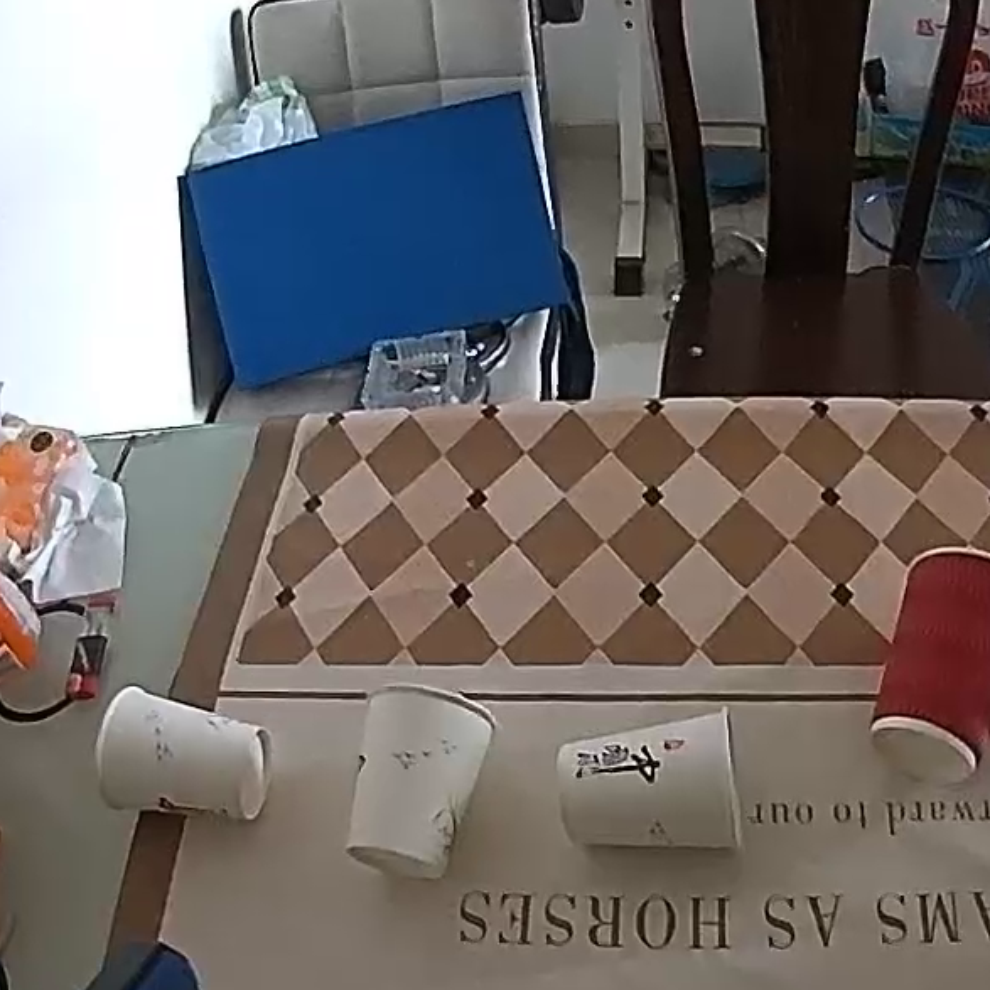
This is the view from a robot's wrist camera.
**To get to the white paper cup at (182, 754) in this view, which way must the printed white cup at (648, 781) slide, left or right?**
left

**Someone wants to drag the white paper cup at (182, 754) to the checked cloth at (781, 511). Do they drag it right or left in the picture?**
right

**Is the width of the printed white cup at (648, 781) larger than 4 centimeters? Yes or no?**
yes

